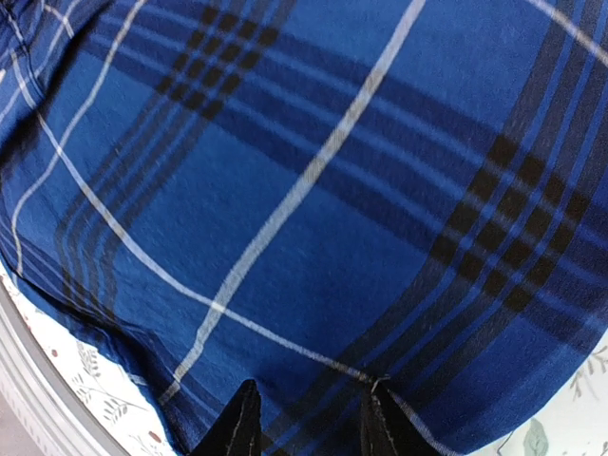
> Please compute the straight-line distance between the spot at pixel (x=454, y=395) and the cloth near (x=313, y=190). [centimeters] Just the number.
7.2
> What depth does the camera see the cloth near (x=313, y=190) at? [centimeters] Just the number.
8.6
> What's the camera's distance to the spot at pixel (x=316, y=142)? [centimeters] Just the number.
8.5
> Would the spot at pixel (x=91, y=289) be farther from the viewpoint than the spot at pixel (x=385, y=86)?
Yep
> Camera-to-spot at pixel (x=454, y=395) range? [centimeters] Just the number.
7.8
> Camera-wise, the spot at pixel (x=174, y=246) or the spot at pixel (x=398, y=66), which is closer?
spot at pixel (x=398, y=66)
> Camera-to-spot at pixel (x=310, y=275) range? [centimeters] Just the number.
8.8
